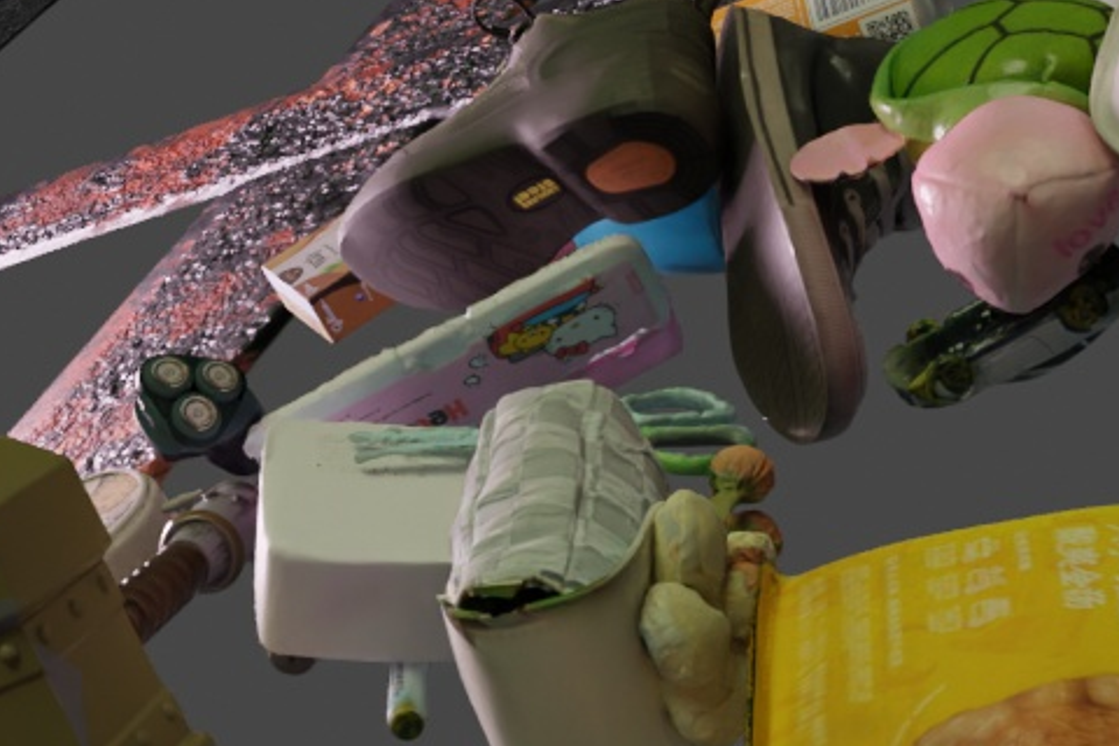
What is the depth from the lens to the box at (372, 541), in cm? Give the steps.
Edges: (358, 423), (358, 661)
Actual span parallel to the image plane: about 9.9 cm
Apparent span = 661 - 423 = 238 px
Focal length: about 2140 px
Depth = focal length * actual span / apparent span = 2140 * 9.9 / 238 = 89.0 cm
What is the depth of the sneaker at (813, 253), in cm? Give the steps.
Edges: (813, 29), (821, 442)
Actual span parallel to the image plane: about 18.0 cm
Apparent span = sqrt((821 - 813)^2 + (442 - 29)^2) = 413 px
Depth = focal length * actual span / apparent span = 2140 * 18.0 / 413 = 93.3 cm
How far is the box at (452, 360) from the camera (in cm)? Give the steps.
Edges: (255, 457), (646, 255)
Actual span parallel to the image plane: about 20.7 cm
Apparent span = sqrt((646 - 255)^2 + (457 - 255)^2) = 440 px
Depth = focal length * actual span / apparent span = 2140 * 20.7 / 440 = 100.7 cm
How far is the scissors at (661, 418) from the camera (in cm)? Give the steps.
Edges: (352, 433), (749, 431)
Actual span parallel to the image plane: about 16.6 cm
Apparent span = sqrt((749 - 352)^2 + (433 - 431)^2) = 397 px
Depth = focal length * actual span / apparent span = 2140 * 16.6 / 397 = 89.5 cm
